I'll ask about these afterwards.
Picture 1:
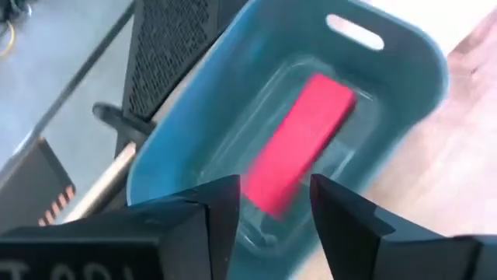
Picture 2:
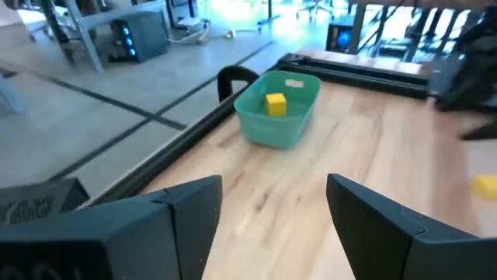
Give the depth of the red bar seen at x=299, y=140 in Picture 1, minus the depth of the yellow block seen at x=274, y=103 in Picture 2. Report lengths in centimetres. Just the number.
-26.7
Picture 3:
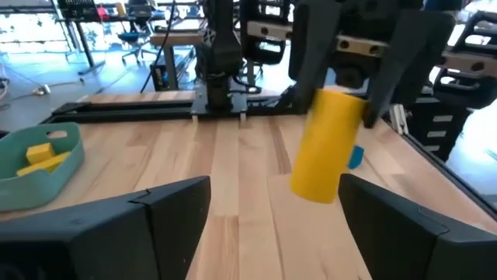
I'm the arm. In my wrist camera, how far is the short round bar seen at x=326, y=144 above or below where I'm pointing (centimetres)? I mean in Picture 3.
0.9 up
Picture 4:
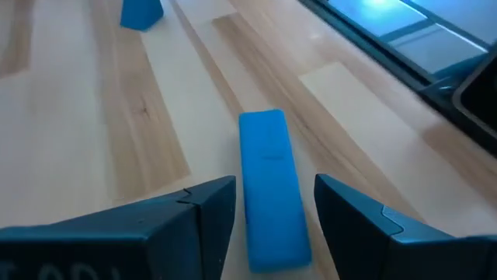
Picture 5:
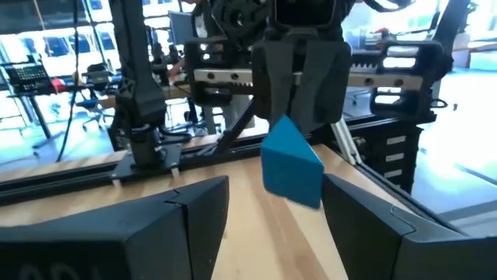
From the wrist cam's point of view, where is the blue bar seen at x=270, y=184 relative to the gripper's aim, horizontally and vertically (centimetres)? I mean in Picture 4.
0.2 left, 0.5 up
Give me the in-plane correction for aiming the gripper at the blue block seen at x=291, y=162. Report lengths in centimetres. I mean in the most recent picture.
0.7 right, 1.0 up
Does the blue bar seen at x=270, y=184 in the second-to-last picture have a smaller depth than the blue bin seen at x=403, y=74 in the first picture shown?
Yes
